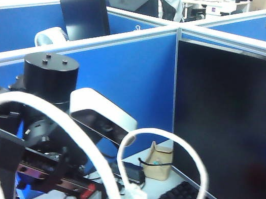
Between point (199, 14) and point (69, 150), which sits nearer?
point (69, 150)

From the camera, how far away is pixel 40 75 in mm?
253

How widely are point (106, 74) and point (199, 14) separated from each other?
164.35 inches

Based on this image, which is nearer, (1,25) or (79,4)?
(79,4)

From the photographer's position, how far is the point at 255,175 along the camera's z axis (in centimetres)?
42.6

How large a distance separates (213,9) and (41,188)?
15.394 ft

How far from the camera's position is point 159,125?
2.989ft

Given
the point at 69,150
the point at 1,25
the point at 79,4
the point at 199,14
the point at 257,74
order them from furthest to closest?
the point at 199,14 → the point at 1,25 → the point at 79,4 → the point at 257,74 → the point at 69,150

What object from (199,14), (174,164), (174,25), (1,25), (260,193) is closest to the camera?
(260,193)

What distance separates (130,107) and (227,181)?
40.9 cm

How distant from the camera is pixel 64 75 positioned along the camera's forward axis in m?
0.260

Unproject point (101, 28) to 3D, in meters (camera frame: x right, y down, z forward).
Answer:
(-0.126, -0.282, 0.936)

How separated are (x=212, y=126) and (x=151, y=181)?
39.0cm

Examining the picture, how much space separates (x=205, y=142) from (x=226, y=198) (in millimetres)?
136

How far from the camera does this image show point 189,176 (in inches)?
23.37

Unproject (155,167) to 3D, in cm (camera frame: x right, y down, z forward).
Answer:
(7.7, 23.6, 79.2)

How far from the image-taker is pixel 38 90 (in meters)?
0.262

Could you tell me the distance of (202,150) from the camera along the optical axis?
520 millimetres

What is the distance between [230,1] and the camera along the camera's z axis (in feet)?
14.389

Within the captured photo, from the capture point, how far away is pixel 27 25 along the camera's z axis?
131.8 cm

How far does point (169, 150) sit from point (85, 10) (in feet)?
2.218

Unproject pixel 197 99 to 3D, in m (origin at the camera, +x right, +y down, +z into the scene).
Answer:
(0.137, 0.000, 0.485)

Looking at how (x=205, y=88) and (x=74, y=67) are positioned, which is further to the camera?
(x=205, y=88)
